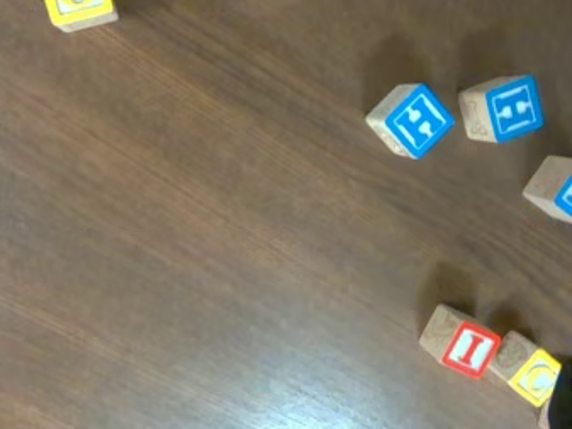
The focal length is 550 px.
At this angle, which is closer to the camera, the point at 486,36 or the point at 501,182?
the point at 486,36

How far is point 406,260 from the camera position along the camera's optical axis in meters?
0.353

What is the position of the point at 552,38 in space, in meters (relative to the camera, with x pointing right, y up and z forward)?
(0.161, 0.107, 0.343)

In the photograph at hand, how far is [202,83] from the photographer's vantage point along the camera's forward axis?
0.306 metres

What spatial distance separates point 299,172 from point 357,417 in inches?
6.69

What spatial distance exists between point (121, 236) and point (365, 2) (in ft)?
0.636

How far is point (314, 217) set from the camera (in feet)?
1.101

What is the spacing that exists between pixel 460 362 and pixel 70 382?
0.237m

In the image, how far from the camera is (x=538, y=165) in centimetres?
35.8

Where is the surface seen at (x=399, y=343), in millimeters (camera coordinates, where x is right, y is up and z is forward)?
(73, -84, 365)

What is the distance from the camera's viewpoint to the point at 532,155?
0.356 meters

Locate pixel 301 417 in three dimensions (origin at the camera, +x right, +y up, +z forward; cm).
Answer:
(0.9, -13.3, 36.1)

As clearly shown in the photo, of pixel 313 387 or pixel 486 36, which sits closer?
pixel 486 36

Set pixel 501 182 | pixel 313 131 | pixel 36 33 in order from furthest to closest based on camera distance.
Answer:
pixel 501 182 > pixel 313 131 > pixel 36 33

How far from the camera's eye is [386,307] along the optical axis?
0.357 meters

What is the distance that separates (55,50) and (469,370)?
0.997 ft

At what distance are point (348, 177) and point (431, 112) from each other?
0.061 m

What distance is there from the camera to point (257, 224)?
329 millimetres

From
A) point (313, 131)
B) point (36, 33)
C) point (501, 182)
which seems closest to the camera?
point (36, 33)

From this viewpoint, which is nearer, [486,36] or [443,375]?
[486,36]

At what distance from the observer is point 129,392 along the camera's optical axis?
334mm

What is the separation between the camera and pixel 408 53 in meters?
0.327

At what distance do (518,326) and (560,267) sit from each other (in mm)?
48
